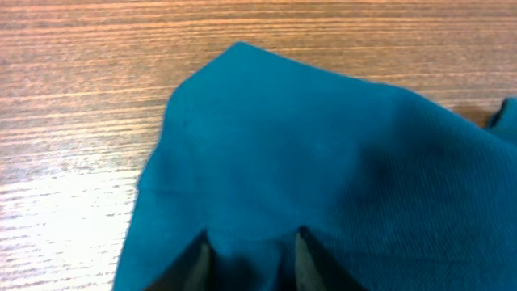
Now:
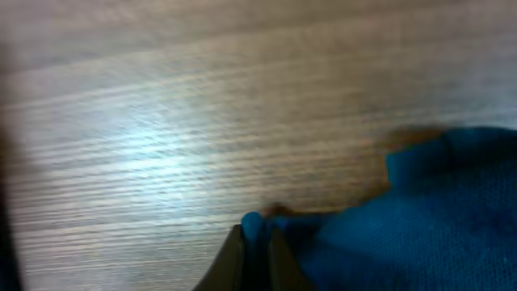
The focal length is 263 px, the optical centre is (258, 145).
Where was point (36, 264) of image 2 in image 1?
out of view
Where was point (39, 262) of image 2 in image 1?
out of view
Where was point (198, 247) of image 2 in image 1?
out of view
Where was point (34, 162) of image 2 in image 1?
out of view
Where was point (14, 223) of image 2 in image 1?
out of view
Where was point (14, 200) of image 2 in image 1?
out of view
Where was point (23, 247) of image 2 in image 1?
out of view
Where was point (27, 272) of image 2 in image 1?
out of view
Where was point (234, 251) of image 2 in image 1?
on the gripper
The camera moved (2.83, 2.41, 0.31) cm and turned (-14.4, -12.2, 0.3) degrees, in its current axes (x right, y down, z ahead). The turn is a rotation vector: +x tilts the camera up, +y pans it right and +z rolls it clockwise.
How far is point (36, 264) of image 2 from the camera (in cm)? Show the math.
In image 1: out of view, so can't triangulate
Estimated depth ≈ 12.2 cm
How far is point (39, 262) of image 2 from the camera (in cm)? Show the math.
In image 1: out of view, so can't triangulate
Estimated depth ≈ 12.2 cm
